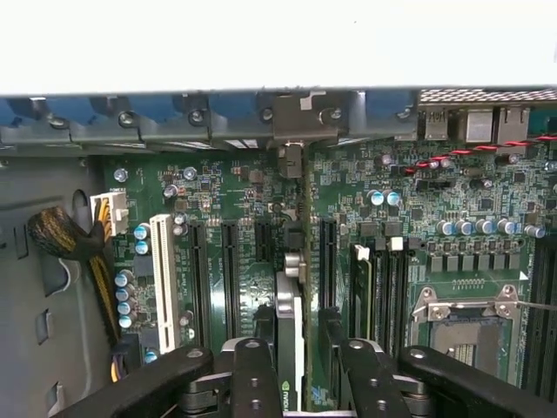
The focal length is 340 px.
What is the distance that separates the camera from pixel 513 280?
0.229m

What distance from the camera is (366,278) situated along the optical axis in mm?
196

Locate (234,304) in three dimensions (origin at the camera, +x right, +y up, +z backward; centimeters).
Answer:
(-2.8, -5.9, -22.2)

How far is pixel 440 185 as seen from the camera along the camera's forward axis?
206mm

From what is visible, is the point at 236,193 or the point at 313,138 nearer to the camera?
the point at 313,138

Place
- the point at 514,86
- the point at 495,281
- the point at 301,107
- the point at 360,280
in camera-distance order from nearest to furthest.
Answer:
the point at 514,86
the point at 301,107
the point at 360,280
the point at 495,281

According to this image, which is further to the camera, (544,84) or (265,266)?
(265,266)

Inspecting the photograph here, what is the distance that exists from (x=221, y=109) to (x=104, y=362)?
19.9 centimetres

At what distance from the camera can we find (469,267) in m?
0.218

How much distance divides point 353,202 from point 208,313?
117 mm

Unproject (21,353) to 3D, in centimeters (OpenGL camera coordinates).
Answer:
(-10.9, -6.0, -14.5)

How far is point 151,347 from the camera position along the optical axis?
22.0cm

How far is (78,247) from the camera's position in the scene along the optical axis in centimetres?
15.0

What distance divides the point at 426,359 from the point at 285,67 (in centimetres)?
8.6

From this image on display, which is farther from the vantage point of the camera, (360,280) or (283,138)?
(360,280)

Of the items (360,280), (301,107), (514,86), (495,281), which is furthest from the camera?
(495,281)

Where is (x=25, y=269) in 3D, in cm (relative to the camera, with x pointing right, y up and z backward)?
(-11.0, -2.5, -14.8)

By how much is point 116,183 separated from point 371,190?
158 mm

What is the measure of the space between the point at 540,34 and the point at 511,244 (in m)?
0.204

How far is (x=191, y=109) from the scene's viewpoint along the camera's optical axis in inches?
3.88

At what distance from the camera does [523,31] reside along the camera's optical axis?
0.197 feet

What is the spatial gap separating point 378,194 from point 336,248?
42 mm

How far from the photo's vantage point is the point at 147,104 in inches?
3.39
